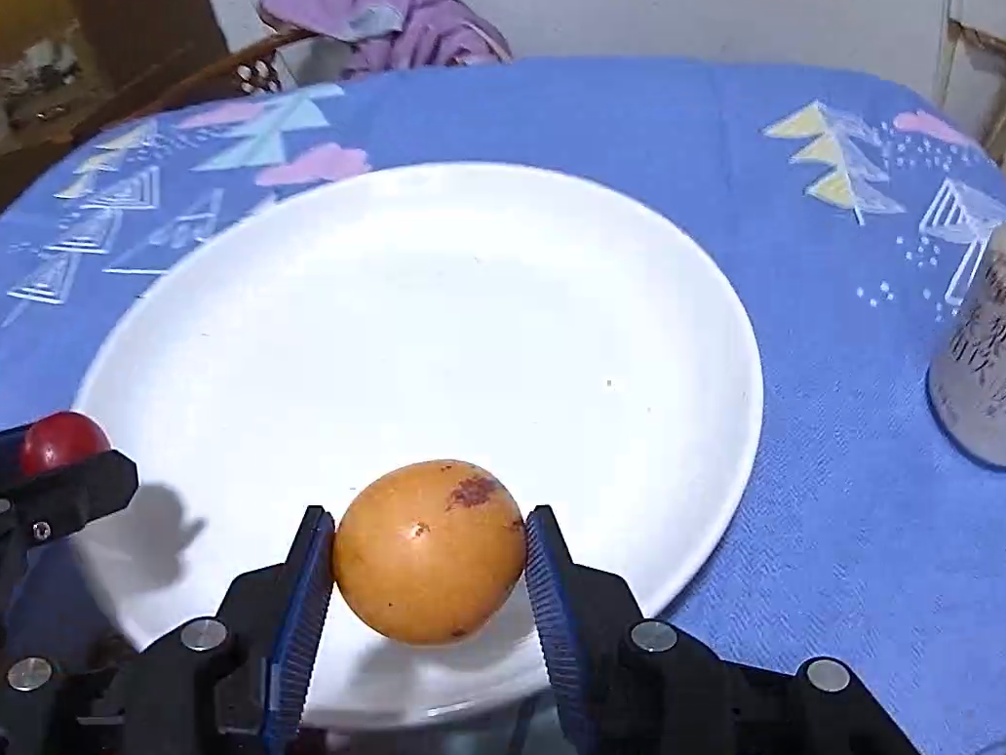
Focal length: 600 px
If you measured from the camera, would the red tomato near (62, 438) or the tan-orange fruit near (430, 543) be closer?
That would be the tan-orange fruit.

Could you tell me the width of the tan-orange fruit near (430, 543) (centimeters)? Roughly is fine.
I'd estimate 4 centimeters.

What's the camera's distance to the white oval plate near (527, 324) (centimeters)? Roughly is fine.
About 24 centimeters.

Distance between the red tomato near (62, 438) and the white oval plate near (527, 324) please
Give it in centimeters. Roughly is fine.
Just about 18 centimeters.

